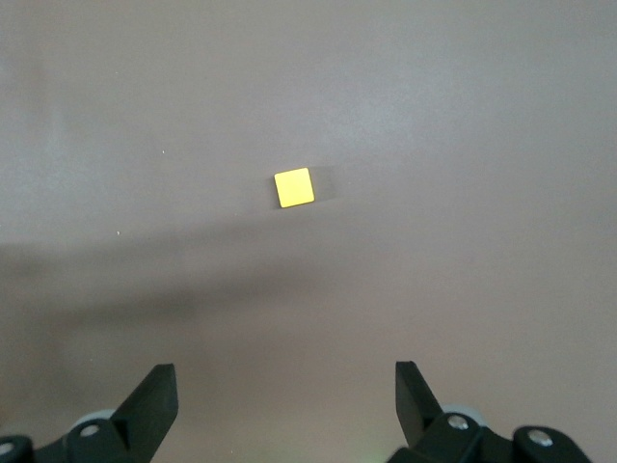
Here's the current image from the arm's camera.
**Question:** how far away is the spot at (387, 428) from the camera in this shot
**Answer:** Around 26.2 in

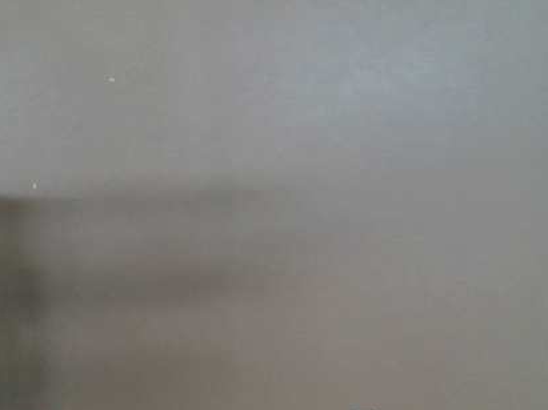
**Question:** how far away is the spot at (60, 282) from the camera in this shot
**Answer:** Around 23.8 in

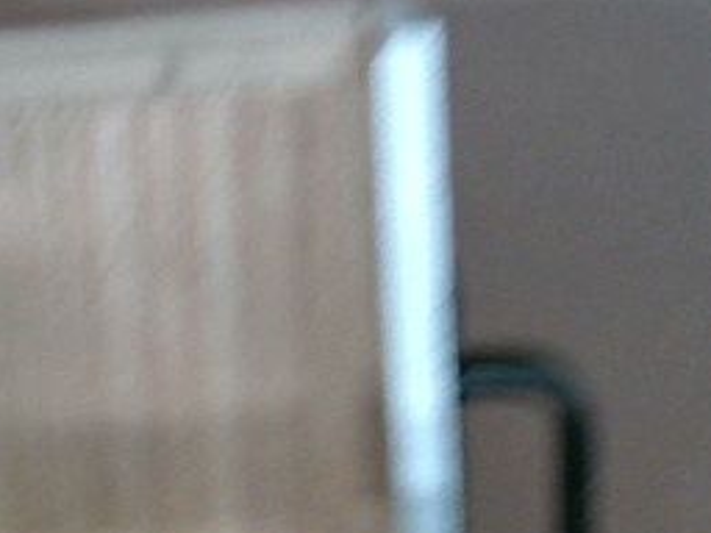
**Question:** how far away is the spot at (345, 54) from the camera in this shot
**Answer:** Around 7.2 in

